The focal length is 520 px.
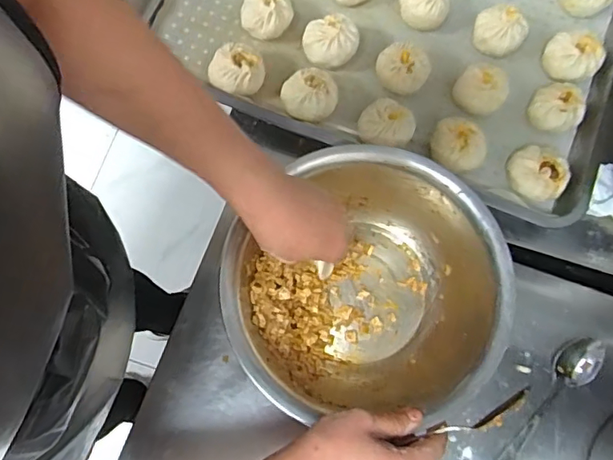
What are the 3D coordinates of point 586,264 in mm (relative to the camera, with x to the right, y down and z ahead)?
(323, 40, 609)

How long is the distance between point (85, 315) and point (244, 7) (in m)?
0.413

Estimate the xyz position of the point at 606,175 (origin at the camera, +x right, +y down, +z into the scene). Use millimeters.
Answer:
(348, -63, 615)

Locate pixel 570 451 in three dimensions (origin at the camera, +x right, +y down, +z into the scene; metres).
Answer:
(0.274, 0.231, 0.550)

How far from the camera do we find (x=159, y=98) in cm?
36.0

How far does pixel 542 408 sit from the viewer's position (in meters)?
0.557

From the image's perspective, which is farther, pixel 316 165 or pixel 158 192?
pixel 158 192

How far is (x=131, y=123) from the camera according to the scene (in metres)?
0.383

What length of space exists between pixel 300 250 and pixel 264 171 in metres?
0.074

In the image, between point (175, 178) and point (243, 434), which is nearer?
point (243, 434)

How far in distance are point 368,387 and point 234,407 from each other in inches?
5.55

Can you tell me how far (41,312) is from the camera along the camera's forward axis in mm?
273

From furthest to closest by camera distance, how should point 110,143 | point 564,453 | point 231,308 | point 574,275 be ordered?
1. point 110,143
2. point 574,275
3. point 564,453
4. point 231,308

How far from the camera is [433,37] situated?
0.673 metres

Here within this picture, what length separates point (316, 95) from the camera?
59.1 cm

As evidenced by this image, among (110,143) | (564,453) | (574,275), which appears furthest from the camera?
(110,143)

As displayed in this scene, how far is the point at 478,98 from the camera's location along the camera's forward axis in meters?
0.610

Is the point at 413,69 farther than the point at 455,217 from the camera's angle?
Yes

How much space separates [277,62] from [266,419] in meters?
0.422

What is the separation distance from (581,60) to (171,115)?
0.499m

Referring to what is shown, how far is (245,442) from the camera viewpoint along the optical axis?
532mm

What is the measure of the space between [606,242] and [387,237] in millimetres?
253

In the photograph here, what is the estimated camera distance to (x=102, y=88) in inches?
13.89
